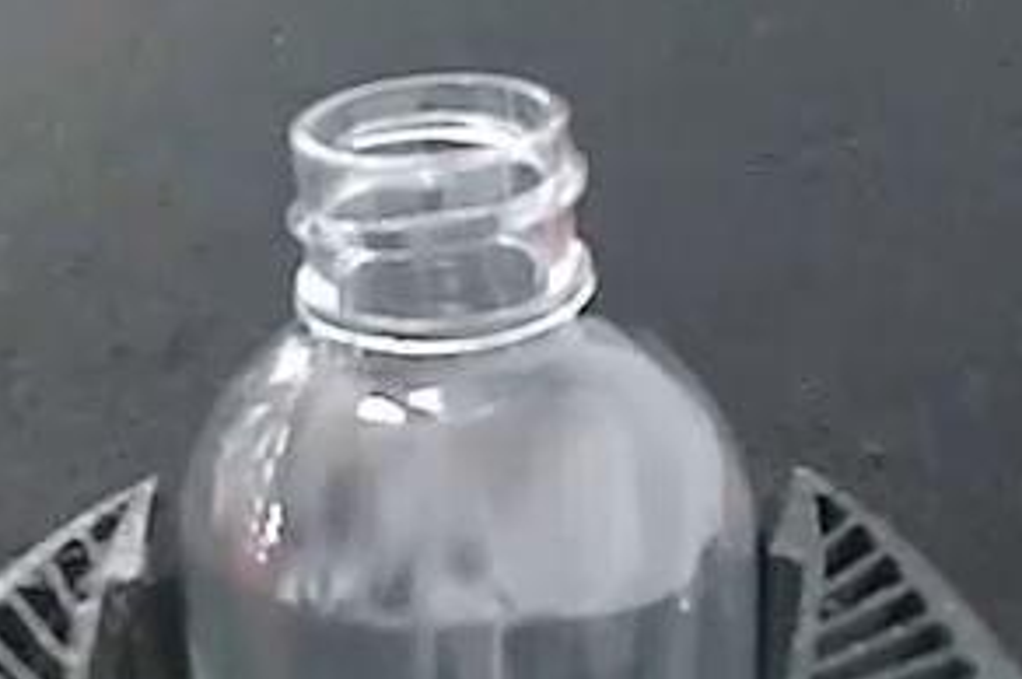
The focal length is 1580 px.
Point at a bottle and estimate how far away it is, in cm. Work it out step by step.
Position in the image: (470, 519)
Edge pixels: (190, 616), (754, 616)
Size in pixels = 754 - 190 = 564 px
Real size ≈ 4.4 cm
Depth = focal length * real size / size in pixels = 1580 * 4.4 / 564 = 12.3 cm
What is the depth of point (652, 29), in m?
0.447
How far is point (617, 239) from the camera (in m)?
0.390
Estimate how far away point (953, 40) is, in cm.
42.4
